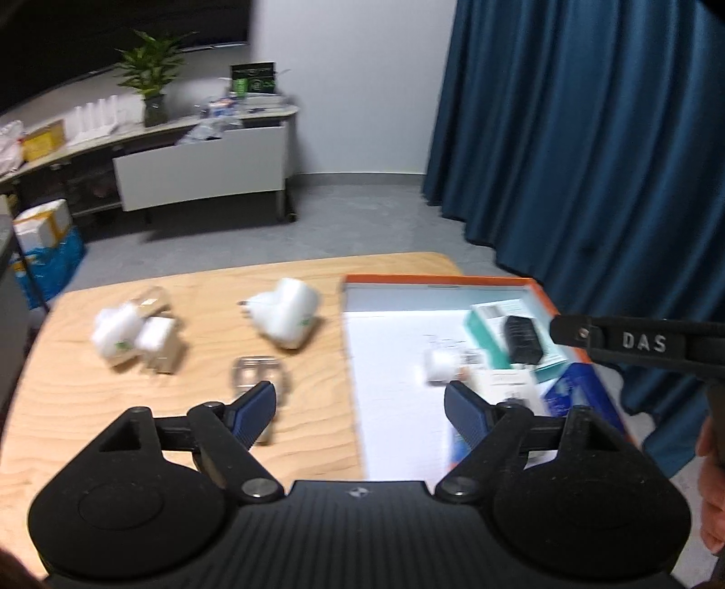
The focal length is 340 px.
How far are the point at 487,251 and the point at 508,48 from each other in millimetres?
813

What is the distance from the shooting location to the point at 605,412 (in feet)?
0.686

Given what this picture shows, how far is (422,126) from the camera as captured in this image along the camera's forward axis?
4.729ft

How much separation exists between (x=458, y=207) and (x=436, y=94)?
22.78 inches

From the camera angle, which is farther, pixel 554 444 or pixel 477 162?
pixel 477 162

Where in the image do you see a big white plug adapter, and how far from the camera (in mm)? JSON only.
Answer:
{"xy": [286, 317], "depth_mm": 290}

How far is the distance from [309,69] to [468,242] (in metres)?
0.990

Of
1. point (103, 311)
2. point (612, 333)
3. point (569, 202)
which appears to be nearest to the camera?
point (612, 333)

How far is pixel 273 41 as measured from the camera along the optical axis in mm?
1007

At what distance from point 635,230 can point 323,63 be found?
4.235 ft

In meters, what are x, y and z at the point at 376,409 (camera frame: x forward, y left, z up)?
(0.270, -0.012, -0.081)

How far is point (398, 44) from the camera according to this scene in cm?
112.0

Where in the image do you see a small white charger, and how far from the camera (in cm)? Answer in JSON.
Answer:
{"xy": [442, 365], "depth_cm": 27.9}

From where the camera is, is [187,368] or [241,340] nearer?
[187,368]

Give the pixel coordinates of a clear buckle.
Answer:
(258, 376)

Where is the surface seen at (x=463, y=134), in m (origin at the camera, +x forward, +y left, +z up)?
(1.178, -0.405, 0.703)

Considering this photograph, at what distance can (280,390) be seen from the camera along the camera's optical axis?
26.4 centimetres

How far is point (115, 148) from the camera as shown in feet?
2.742

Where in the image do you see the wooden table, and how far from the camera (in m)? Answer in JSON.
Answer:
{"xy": [82, 408], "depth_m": 0.221}

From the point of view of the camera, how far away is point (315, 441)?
9.59 inches

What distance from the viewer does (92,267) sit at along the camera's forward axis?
92.5 centimetres
